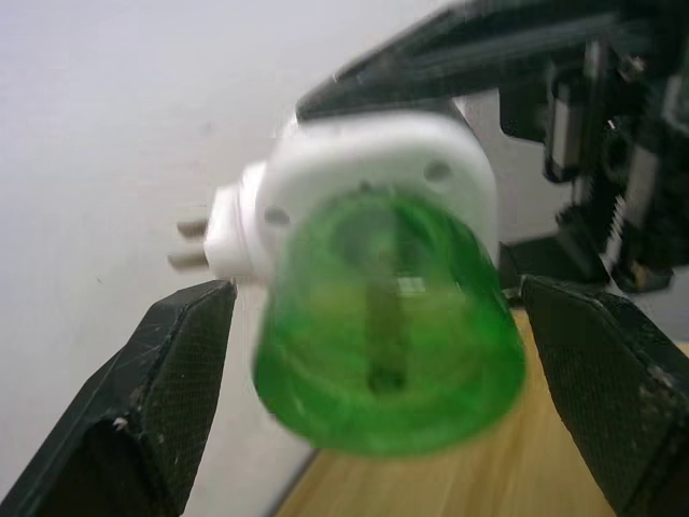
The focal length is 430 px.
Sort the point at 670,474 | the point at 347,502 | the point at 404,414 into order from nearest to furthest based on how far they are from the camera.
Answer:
the point at 670,474 < the point at 404,414 < the point at 347,502

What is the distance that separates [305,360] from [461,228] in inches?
1.61

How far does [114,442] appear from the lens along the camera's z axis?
5.7 centimetres

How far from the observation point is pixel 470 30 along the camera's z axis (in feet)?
0.28

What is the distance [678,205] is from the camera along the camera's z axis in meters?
0.10

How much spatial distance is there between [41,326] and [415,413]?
0.465ft

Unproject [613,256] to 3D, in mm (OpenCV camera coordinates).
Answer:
(78, -1, 120)

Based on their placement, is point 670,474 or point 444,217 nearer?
point 670,474

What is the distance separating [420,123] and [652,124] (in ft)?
0.17

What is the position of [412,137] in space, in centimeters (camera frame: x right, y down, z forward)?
(1.4, -2.4, 8.3)

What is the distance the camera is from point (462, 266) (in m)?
0.08

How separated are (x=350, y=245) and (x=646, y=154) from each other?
2.79 inches

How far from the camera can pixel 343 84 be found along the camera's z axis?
9.2cm

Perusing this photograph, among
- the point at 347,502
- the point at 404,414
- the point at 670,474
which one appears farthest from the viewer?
the point at 347,502

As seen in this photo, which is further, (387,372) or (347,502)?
(347,502)

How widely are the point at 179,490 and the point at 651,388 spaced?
7.3 cm

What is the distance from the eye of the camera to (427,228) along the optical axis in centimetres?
8.3

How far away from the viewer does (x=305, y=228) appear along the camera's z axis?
0.09m

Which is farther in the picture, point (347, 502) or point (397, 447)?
point (347, 502)

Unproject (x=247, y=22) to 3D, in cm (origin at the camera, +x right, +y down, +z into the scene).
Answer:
(-5.0, -12.5, 22.1)

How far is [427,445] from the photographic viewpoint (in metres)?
0.08

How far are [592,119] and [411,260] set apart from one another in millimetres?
67

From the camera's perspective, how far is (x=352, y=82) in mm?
91
